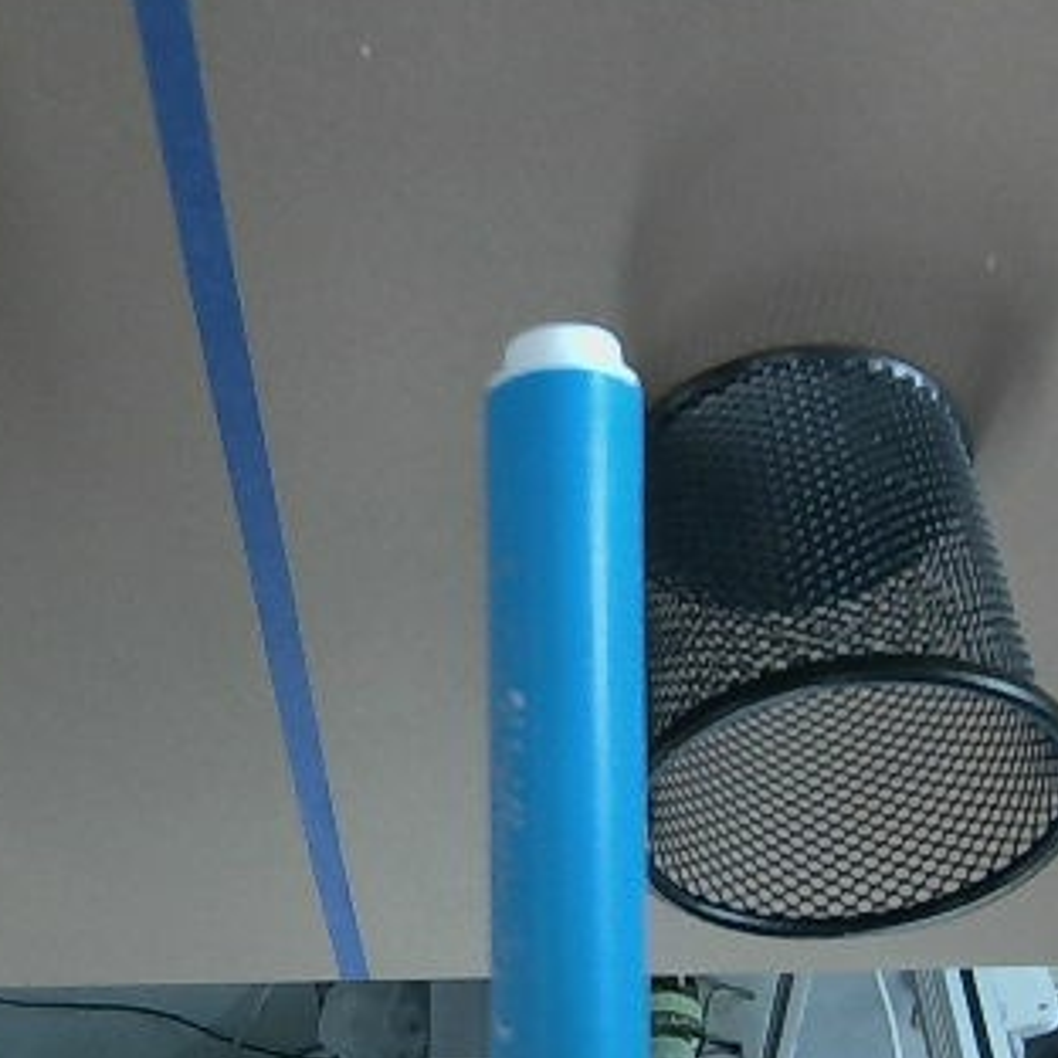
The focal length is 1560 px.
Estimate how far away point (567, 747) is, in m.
0.138
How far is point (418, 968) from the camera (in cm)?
53.8
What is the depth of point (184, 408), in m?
0.351
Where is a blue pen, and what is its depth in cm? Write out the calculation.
Location: (567, 693)
Edges: (493, 926), (642, 925)
Size in pixels = √((642 - 493)² + (926 - 925)²) = 149 px
True size ≈ 1.3 cm
Distance from the camera = focal length × true size / size in pixels = 1560 × 1.3 / 149 = 13.6 cm
